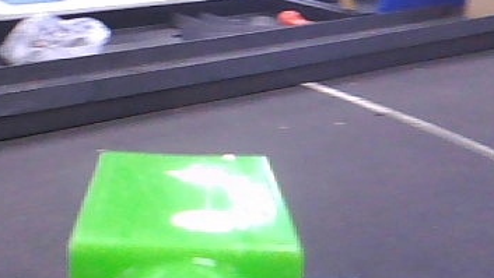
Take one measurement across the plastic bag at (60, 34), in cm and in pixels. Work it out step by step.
Physical size ≈ 26.7 cm
Endpoints: (3, 42), (109, 29)
Size in the image = √((109 - 3)² + (42 - 29)²) = 107 px
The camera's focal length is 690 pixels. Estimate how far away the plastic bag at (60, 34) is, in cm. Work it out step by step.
Distance = focal length × physical size / size in the image = 690 × 26.7 / 107 = 172.2 cm
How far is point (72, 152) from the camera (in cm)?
97.3
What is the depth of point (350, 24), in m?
1.51
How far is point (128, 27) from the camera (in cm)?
202.2
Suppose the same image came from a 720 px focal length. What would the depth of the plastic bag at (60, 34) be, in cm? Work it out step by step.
Distance = focal length × physical size / size in the image = 720 × 26.7 / 107 = 179.7 cm
